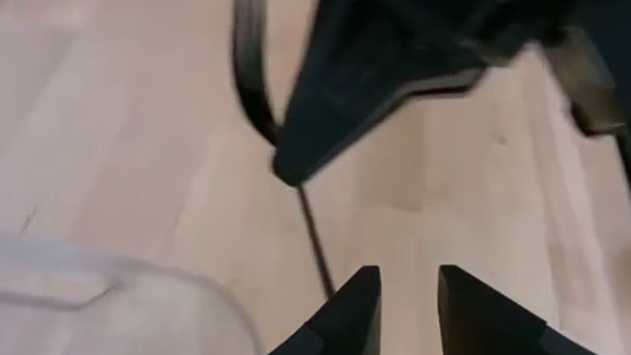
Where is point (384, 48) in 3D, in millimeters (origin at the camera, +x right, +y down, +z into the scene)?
(23, -42, 153)

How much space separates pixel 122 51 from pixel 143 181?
0.099 metres

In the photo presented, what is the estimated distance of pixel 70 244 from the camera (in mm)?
238

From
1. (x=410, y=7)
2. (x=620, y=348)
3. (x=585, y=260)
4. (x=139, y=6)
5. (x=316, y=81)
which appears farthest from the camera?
(x=139, y=6)

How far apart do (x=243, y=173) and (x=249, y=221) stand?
0.106ft

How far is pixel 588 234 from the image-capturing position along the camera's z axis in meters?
0.324

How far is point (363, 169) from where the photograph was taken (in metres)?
0.306

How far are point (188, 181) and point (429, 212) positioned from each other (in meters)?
0.150

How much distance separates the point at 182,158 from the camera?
28.0 centimetres

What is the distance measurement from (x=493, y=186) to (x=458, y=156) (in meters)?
0.033

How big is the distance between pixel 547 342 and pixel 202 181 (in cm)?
23.3

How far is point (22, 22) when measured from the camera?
0.309 meters

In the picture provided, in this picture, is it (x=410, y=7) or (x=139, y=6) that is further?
(x=139, y=6)

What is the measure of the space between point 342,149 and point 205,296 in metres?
0.118

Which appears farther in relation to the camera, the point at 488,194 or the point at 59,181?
the point at 488,194

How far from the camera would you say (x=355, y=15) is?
0.501 ft

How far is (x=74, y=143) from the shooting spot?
270 mm

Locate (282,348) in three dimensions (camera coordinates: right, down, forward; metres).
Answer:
(-0.005, 0.024, 0.066)

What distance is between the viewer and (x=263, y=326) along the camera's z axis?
23.6 cm

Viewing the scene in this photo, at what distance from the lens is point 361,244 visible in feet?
0.902

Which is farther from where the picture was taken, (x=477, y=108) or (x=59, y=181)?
(x=477, y=108)

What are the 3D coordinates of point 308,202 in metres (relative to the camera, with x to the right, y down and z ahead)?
(-0.004, 0.015, 0.283)

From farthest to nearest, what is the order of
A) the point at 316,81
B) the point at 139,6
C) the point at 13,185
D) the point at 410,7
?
the point at 139,6, the point at 13,185, the point at 316,81, the point at 410,7
